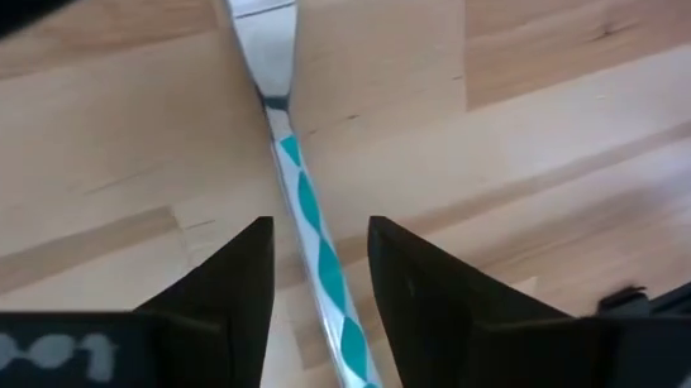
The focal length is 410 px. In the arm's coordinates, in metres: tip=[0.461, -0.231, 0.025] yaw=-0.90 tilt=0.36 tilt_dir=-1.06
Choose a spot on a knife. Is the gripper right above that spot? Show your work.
Knife: at (305, 204)
Spot straight below the gripper: (304, 208)
Error right in the picture ~ 0.000 m
Error up in the picture ~ 0.001 m
Picture right, in the arm's axes = (cos(yaw), sin(yaw)) = (cos(-0.90), sin(-0.90)) = (0.622, -0.783)
Picture up, in the arm's axes = (-sin(yaw), cos(yaw)) = (0.783, 0.622)
Move = error right * picture right + error up * picture up = 0.000 * (0.622, -0.783) + 0.001 * (0.783, 0.622) = (0.001, 0.001) m
New position = tip + move = (0.461, -0.231) + (0.001, 0.001) = (0.462, -0.230) m
Length of the move = sqrt(0.001**2 + 0.001**2) = 0.001 m
Lined up (within 0.02 m)? 0.001 < 0.02, so yes
